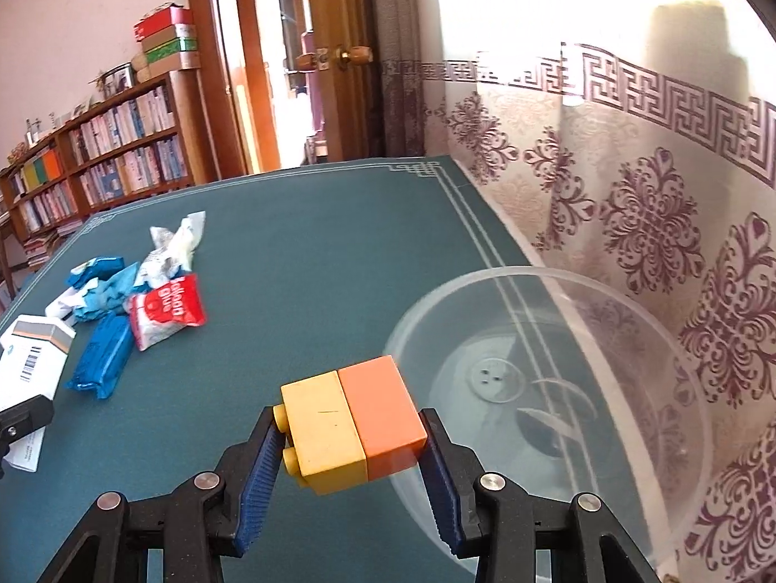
Q: Would the blue wrapper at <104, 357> need a longer hook than the block at <391, 432> to pull it in to the camera?
A: Yes.
Q: Suppose something hits the blue wrapper on the side next to the block at <391, 432>. Does the blue wrapper move right or left in the image?
A: Left.
Q: Claim one: the blue wrapper sits left of the block at <391, 432>. Claim two: the blue wrapper sits right of the block at <391, 432>. Which claim is false, the second claim or the first claim?
A: The second claim.
